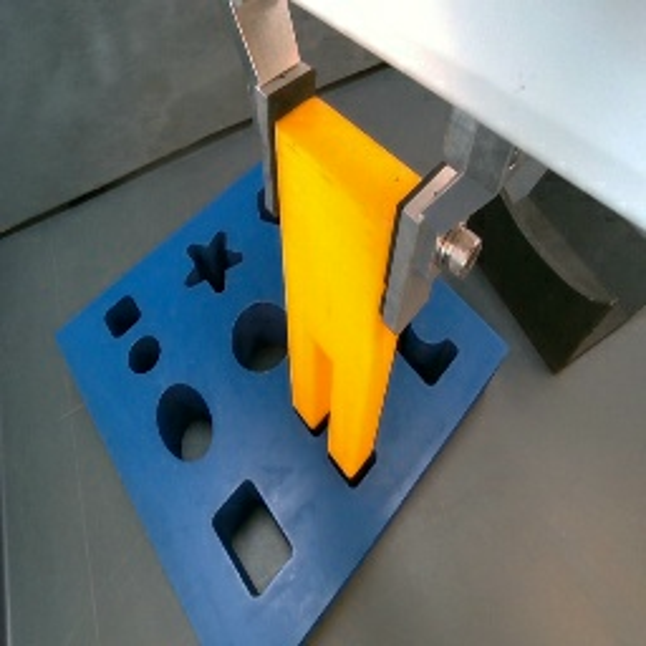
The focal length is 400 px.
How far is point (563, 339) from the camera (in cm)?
28.9
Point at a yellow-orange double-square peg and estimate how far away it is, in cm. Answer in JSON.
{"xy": [339, 193], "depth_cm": 12.3}
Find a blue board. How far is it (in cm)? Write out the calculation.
Position in the image: (170, 346)
Opposite edges: (102, 297), (393, 515)
Size in pixels = sqrt((393 - 102)^2 + (515 - 297)^2) = 364 px
Actual size: about 23.6 cm
Depth = focal length * actual size / size in pixels = 400 * 23.6 / 364 = 25.9 cm
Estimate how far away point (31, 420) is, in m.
0.312
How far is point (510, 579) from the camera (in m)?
0.255
